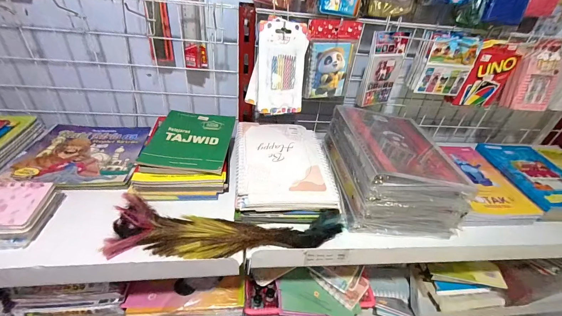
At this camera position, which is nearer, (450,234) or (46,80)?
(450,234)

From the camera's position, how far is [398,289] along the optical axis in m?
0.58

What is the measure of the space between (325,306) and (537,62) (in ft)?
2.16

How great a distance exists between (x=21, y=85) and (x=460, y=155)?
1.03m

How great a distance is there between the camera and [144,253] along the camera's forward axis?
38.2 centimetres

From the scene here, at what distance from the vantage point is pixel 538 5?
0.59 m

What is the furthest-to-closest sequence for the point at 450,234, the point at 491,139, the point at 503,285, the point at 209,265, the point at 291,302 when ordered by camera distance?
the point at 491,139
the point at 503,285
the point at 291,302
the point at 450,234
the point at 209,265

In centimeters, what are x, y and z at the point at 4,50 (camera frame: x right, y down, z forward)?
(-59.0, -22.9, 58.0)

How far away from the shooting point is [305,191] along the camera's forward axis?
42.9 centimetres

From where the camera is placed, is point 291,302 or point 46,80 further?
point 46,80

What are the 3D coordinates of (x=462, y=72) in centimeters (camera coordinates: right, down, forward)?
(36.5, -17.1, 54.4)

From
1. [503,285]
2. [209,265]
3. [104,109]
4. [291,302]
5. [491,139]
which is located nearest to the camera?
[209,265]

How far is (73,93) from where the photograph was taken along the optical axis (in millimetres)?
652

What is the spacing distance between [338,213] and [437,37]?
0.39m

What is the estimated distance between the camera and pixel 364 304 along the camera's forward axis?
55.1cm

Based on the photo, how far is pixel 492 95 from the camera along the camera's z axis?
2.025 feet

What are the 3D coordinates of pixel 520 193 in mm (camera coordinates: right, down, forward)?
(465, 69, 527)

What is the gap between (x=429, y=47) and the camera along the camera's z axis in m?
0.52

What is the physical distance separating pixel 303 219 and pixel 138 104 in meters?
0.52

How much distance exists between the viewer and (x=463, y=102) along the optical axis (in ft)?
2.04

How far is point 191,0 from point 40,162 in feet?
1.33

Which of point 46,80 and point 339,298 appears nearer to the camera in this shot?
point 339,298

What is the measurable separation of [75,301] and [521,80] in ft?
3.11
